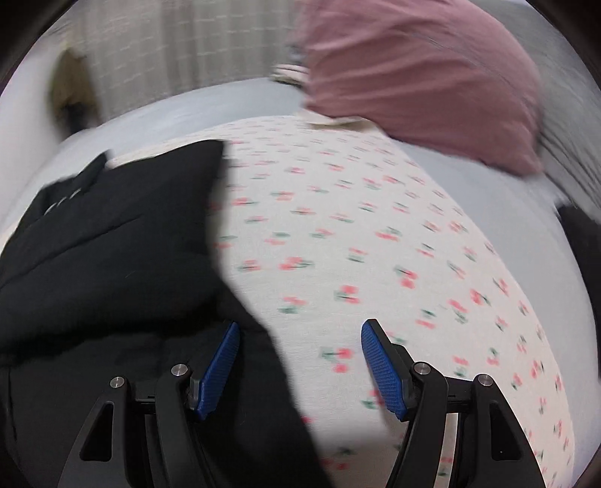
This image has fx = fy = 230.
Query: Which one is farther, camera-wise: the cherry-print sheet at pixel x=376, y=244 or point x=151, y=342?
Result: cherry-print sheet at pixel x=376, y=244
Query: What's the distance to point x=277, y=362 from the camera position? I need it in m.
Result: 0.110
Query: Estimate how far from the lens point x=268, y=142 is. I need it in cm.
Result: 29.3
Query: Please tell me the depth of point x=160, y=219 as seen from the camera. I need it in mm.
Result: 141
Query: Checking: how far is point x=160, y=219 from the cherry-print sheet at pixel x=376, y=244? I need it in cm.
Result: 16.0
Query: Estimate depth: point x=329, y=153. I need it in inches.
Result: 10.6
